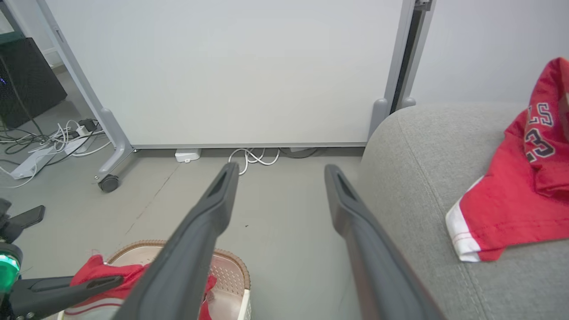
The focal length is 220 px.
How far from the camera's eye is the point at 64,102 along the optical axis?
5.410 ft

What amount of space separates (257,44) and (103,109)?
620mm

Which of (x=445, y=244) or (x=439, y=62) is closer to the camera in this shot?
(x=445, y=244)

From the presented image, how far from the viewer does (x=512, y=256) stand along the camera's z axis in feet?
0.533

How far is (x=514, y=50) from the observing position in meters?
0.516

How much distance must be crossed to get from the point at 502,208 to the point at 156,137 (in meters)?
0.941

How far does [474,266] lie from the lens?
0.172 m

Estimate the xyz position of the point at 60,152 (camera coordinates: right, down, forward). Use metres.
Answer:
(-1.088, -0.033, 1.011)

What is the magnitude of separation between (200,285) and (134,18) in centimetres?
75.2

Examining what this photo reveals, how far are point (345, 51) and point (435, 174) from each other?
444 mm

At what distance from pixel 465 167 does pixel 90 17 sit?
0.910 metres

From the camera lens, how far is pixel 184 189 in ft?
2.464

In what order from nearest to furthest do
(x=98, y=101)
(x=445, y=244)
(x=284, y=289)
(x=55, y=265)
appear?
(x=445, y=244)
(x=284, y=289)
(x=55, y=265)
(x=98, y=101)

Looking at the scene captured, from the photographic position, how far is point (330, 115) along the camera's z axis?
0.697m

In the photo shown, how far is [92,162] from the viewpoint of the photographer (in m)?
0.924

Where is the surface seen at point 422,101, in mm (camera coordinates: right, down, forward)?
(419, -172, 639)

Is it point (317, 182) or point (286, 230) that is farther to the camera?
point (317, 182)

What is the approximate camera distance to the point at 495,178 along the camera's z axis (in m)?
0.193

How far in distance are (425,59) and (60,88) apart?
97.57 inches

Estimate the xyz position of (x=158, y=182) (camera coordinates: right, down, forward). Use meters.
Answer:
(-0.453, 0.088, 0.787)

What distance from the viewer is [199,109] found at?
2.391 feet

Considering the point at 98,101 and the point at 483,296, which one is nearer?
the point at 483,296

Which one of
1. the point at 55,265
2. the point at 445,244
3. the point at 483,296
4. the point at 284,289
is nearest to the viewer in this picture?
the point at 483,296
